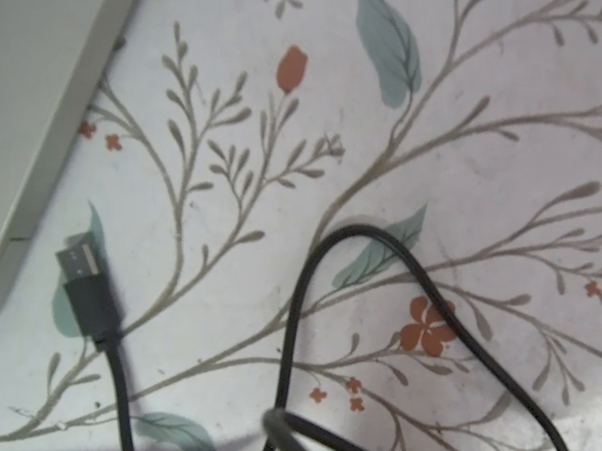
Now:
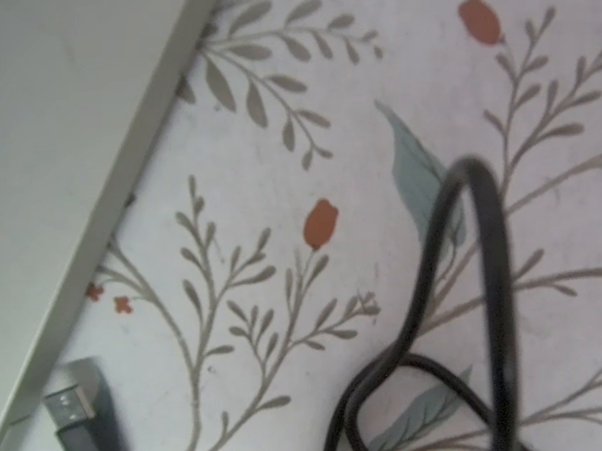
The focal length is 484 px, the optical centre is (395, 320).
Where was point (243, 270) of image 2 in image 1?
[222, 111]
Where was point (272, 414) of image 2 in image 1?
[248, 248]
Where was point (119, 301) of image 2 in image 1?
[110, 139]
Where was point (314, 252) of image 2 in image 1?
[286, 95]
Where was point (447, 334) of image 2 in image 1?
[405, 174]
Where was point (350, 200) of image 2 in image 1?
[318, 47]
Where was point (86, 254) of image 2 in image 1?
[80, 80]
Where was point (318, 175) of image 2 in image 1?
[290, 24]
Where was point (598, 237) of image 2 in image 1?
[537, 86]
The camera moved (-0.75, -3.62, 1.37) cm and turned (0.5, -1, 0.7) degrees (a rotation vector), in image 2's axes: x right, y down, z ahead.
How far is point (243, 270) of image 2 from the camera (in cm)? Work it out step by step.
Same point in image 1: (222, 111)
Lens distortion: small, but non-square pixels can throw off triangulation
Depth by eye ≈ 10.7 cm
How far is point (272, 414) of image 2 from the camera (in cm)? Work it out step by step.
Same point in image 1: (248, 248)
Lens distortion: small
Without the rotation = (248, 248) rotated by (-0.5, 1, -0.7) degrees = (257, 254)
Parallax in y = 254 - 414 = -160 px
Pixels from centre = 254 - 320 = -66 px
Depth = (focal length * move down - pixels from centre * move ahead) / parallax = (484 * (-3.62) - (-66) * 1.37) / (-160) = (-1752.08 - (-90.42)) / (-160) = -1661.66 / (-160) = 10.4 cm
